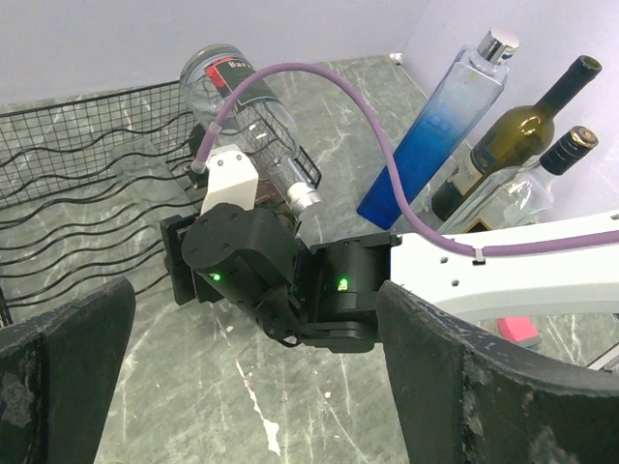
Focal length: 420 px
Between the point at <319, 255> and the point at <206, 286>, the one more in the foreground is the point at <319, 255>.
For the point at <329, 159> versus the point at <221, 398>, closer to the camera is the point at <221, 398>.
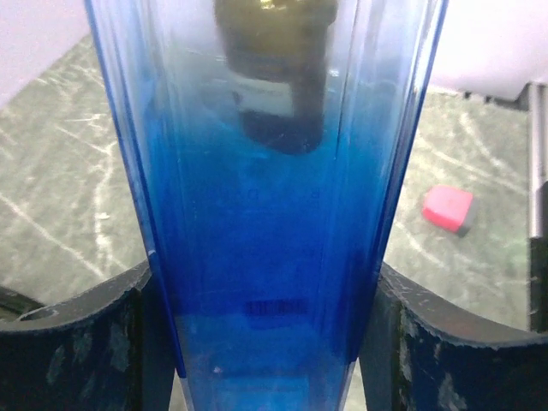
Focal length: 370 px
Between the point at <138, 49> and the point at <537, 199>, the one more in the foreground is the point at <138, 49>.
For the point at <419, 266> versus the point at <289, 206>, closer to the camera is the point at <289, 206>.
